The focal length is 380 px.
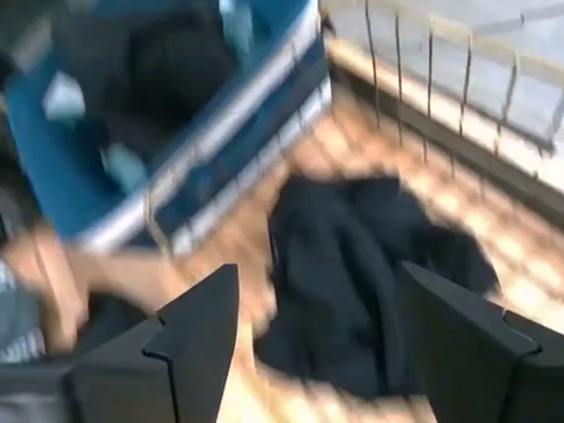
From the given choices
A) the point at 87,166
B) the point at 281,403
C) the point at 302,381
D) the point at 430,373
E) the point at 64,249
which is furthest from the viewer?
the point at 64,249

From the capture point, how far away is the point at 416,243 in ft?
0.782

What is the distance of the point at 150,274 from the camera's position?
0.418 m

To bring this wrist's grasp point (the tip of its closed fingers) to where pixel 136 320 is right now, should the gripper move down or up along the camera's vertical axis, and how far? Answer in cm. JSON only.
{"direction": "down", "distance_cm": 8.2}

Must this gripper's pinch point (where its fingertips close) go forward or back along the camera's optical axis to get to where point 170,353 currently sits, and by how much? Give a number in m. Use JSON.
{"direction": "back", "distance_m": 0.050}

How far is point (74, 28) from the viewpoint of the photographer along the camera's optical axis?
0.357m

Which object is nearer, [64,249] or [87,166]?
[87,166]

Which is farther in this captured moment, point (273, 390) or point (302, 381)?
point (273, 390)

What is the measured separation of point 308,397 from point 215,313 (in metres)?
0.250

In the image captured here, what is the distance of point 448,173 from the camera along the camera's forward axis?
0.313 meters

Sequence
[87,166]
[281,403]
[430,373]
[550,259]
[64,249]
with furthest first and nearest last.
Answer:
[64,249], [87,166], [281,403], [550,259], [430,373]

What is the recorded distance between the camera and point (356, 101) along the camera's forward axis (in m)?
0.386

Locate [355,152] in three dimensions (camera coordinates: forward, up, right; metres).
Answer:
(0.364, 0.057, 0.071)

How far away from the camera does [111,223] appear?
284mm

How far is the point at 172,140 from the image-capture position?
33.7cm

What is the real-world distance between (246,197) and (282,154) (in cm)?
5.9

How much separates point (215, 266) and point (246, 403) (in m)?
0.131

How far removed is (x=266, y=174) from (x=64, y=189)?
19.3 cm

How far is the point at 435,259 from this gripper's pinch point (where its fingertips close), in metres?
0.146

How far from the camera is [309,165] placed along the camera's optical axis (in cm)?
38.2

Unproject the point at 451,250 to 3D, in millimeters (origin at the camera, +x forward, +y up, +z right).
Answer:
(228, -24, 103)

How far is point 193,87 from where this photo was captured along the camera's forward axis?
29.7cm

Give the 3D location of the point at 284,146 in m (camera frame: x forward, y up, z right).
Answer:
(0.386, 0.066, 0.003)

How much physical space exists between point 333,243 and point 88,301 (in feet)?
0.775

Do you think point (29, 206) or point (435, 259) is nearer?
point (435, 259)

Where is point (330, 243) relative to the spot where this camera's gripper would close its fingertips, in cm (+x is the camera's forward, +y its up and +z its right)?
(12.8, -0.2, 1.9)

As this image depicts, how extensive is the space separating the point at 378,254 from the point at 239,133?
0.148 meters
